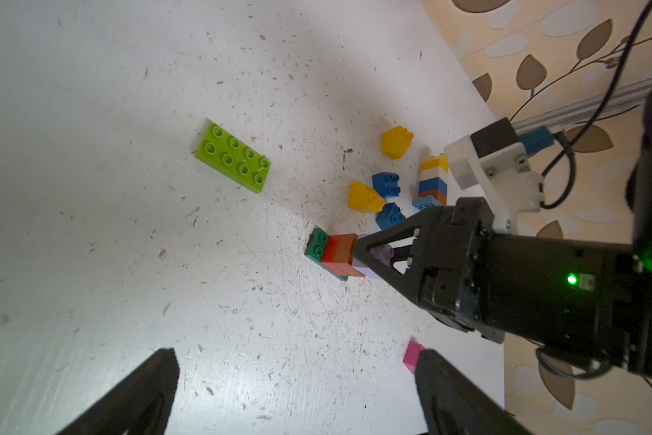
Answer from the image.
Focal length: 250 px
Prompt: Tracing a straight line with your finger from the yellow brick @ (x=365, y=201) toward the lime oblong brick @ (x=225, y=153), do you move left or right? Format: JSON
Response: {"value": "left"}

Prompt: If the box drawn around the lime oblong brick @ (x=225, y=153) is expanded until it covers the yellow brick @ (x=365, y=201) too, which vertical edge of the box stays where it was, the left or right one? Format: JSON
Response: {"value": "left"}

Prompt: Suppose a sound pulse were emitted from the camera. Which would it hit later, the lime oblong brick @ (x=225, y=153) or the brown lego brick @ (x=437, y=193)? Format: JSON
Response: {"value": "the brown lego brick"}

Prompt: With respect to the brown lego brick @ (x=437, y=193), does a leftward slide of the gripper in the camera image move it away from it or toward it? Format: JSON
Response: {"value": "away from it"}

